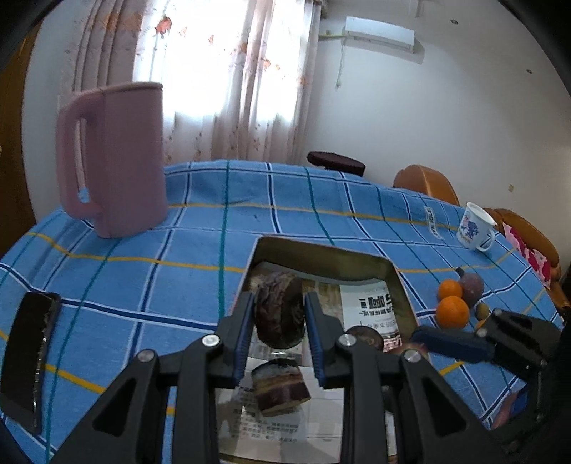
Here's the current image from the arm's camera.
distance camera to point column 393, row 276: 8.1 inches
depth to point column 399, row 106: 71.2 inches
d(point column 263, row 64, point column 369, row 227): 60.6 inches
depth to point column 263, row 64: 46.8 inches
